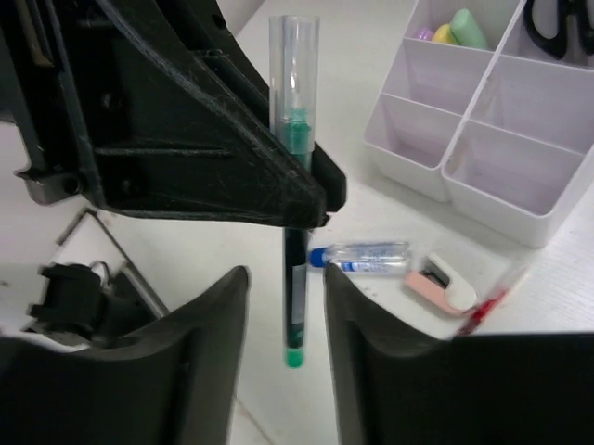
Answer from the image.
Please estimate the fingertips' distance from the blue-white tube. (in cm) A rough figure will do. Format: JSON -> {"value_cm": 24}
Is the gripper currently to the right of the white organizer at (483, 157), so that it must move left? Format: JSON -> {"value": false}
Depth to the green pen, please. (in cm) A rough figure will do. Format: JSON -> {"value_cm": 14}
